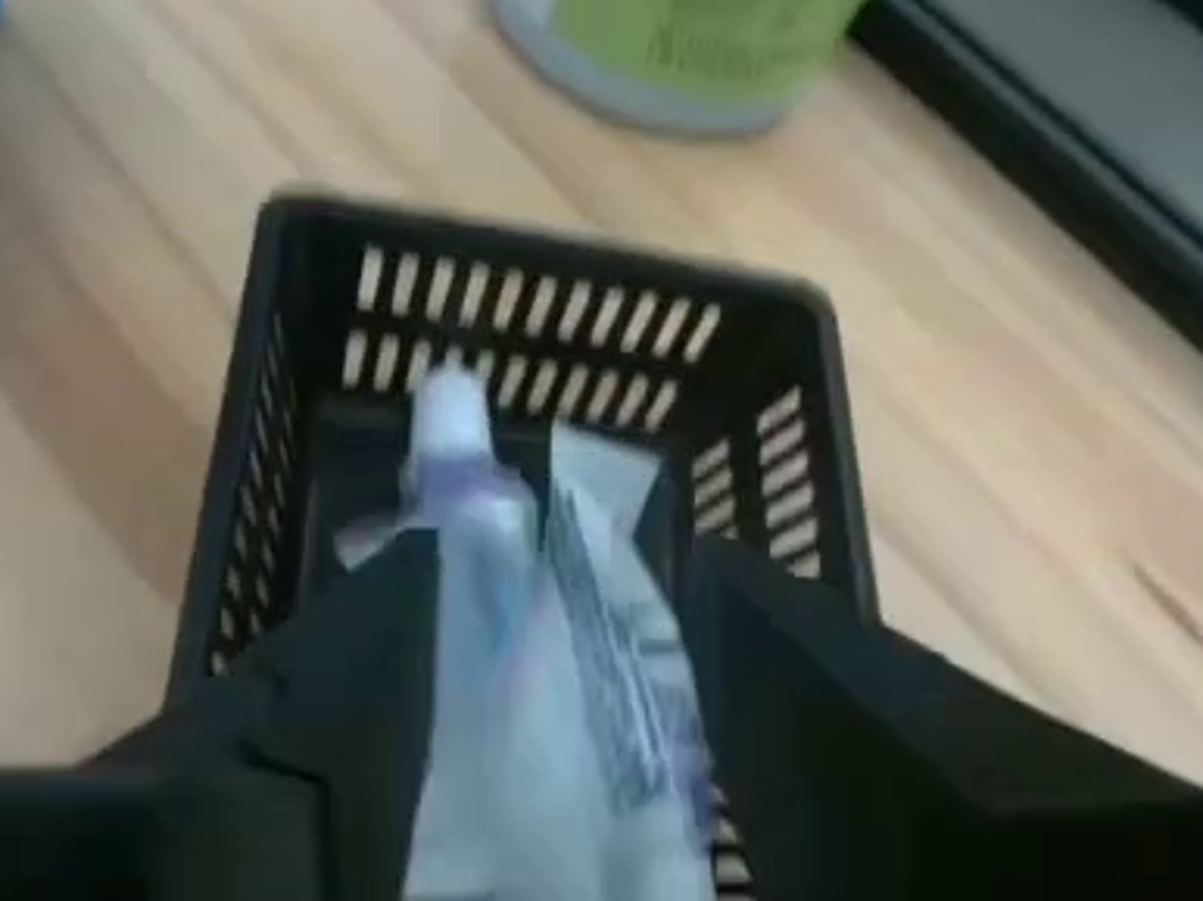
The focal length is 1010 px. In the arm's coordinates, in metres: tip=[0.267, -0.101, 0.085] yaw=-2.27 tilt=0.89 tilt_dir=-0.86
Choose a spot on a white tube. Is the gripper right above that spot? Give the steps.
White tube: pixel (528, 606)
Going straight down, the gripper lands at: (458, 719)
Gap right in the picture ≈ 0.012 m
Gap up in the picture ≈ 0.020 m
Picture right, in the arm's axes = (cos(yaw), sin(yaw)) = (cos(-2.27), sin(-2.27)) = (-0.644, -0.765)
Picture up, in the arm's axes = (-sin(yaw), cos(yaw)) = (0.765, -0.644)
Move = gap right * picture right + gap up * picture up = 0.012 * (-0.644, -0.765) + 0.020 * (0.765, -0.644) = (0.008, -0.022) m
Target = tip + move = (0.267, -0.101) + (0.008, -0.022) = (0.275, -0.123) m
Distance to move = sqrt(0.008^2 + (-0.022)^2) = 0.023 m
Lined up (within 0.02 m)? 0.023 >= 0.02, so no
